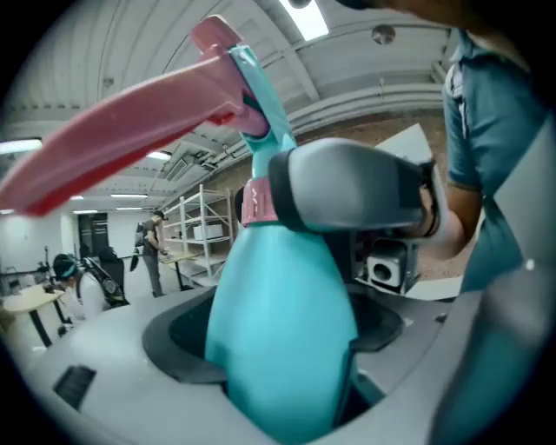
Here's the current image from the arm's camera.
What depth would a depth sensor at the camera report for the surface at (x=290, y=110)?
1.60 metres
At what distance from the camera does the surface at (x=177, y=174) appear?
2.53 metres
The surface at (x=199, y=137) vs the surface at (x=188, y=182): is the first one nearer the camera? (yes/no)
yes
Quick one: depth of the surface at (x=206, y=285)?
2.16 metres
camera to the surface at (x=224, y=178) distance pls
2.69 metres
What's the straight distance from the surface at (x=162, y=194) over to the surface at (x=177, y=174)?
2.86 metres
